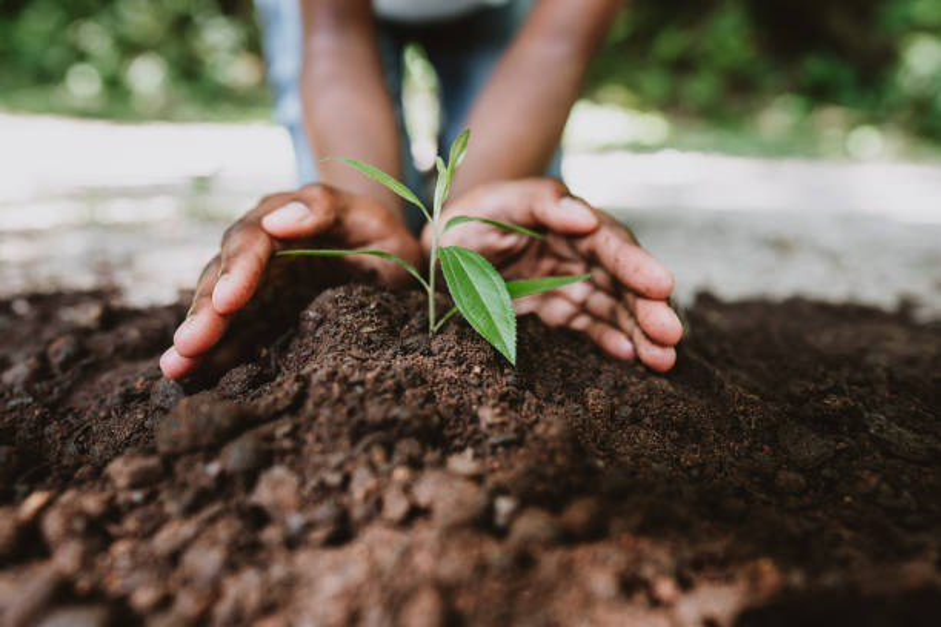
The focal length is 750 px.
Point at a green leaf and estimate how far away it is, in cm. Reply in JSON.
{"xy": [355, 252], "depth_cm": 36.3}
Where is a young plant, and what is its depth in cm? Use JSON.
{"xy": [457, 263], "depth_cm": 37.5}
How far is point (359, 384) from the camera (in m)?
0.34
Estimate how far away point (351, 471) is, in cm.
30.5
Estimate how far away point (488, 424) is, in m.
0.33
